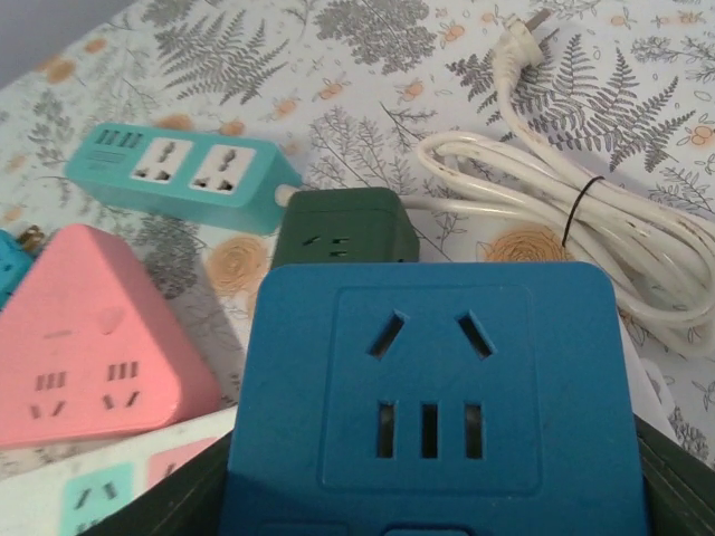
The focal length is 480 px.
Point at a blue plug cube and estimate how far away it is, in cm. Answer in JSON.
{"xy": [435, 419], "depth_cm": 7.0}
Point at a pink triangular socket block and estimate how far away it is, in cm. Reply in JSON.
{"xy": [86, 369], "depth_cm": 23.9}
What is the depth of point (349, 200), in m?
0.22
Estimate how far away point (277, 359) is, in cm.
7.4
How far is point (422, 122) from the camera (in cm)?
31.0
